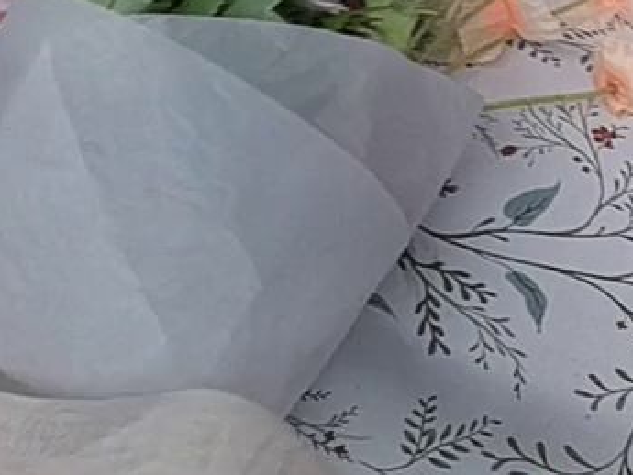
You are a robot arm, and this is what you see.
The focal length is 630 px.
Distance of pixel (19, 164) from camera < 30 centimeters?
Yes.
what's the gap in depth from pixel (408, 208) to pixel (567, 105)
Approx. 8.3 centimeters.
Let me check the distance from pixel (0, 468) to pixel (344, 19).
Approx. 17.8 centimeters.
